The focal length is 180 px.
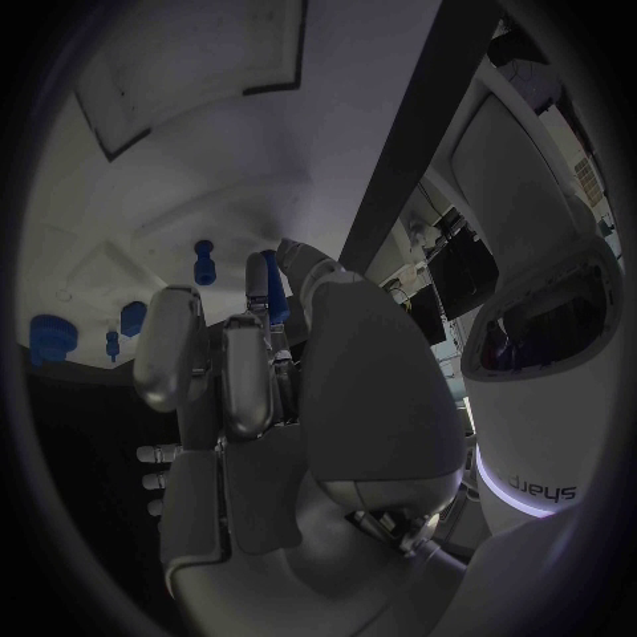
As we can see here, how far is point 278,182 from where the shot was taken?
0.086 meters

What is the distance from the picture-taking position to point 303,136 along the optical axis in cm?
7.1

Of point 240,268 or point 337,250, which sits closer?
point 240,268

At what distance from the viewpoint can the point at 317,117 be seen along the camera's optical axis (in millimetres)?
65

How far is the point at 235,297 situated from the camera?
17.7 centimetres

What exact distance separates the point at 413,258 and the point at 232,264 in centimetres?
124.3

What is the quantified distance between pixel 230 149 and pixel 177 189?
0.031 m

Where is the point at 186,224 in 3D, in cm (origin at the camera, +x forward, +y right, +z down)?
(7.8, -7.1, -4.1)

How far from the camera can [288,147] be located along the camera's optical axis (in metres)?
0.074

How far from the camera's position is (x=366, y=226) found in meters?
0.169

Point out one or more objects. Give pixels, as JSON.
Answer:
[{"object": "slim blue peg", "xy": [271, 282]}]

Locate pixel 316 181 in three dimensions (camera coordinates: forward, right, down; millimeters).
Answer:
(99, 1, -68)

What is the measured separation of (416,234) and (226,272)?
3.513 ft

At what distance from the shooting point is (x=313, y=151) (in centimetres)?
8.1

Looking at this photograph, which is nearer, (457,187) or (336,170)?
(336,170)

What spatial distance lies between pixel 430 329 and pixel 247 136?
136.6 cm

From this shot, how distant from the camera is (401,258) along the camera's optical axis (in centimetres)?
110.2

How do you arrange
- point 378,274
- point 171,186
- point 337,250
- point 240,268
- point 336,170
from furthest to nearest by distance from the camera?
point 378,274
point 337,250
point 240,268
point 336,170
point 171,186
